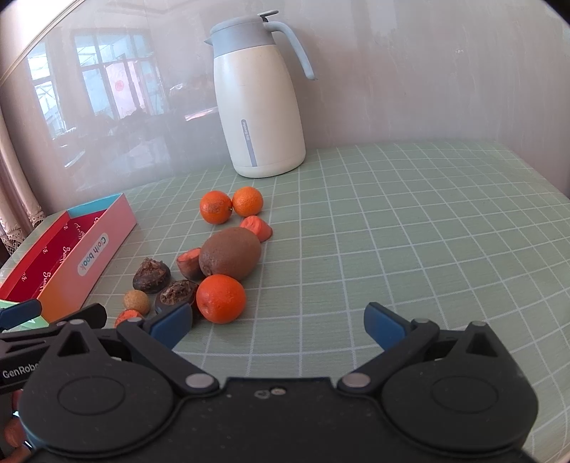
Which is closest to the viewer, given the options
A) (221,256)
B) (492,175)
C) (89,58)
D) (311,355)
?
(311,355)

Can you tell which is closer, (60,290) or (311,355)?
(311,355)

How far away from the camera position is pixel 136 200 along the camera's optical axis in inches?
18.51

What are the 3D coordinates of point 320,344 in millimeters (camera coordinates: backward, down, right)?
(-177, 73, 29)

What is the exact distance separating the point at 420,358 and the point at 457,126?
561 millimetres

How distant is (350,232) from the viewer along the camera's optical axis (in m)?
0.27

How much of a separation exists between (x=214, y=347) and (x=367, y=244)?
0.17 metres

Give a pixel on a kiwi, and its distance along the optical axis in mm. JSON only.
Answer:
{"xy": [229, 257], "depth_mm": 219}

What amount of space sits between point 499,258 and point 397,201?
0.470 feet

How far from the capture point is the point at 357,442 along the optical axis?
0.04 m

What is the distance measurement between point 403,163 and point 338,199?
14.8cm

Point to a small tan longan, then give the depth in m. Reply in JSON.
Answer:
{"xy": [136, 301], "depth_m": 0.216}

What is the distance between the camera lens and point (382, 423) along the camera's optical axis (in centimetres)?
4.1

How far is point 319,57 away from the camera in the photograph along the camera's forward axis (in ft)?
1.28

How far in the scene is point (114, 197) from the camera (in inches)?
14.29

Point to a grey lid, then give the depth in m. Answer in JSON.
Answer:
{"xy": [242, 35], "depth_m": 0.290}

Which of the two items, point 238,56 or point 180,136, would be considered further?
point 180,136

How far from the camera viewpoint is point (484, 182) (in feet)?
0.96

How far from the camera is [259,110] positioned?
0.35 m

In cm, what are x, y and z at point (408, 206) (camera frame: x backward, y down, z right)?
(-28.5, -4.2, 15.2)
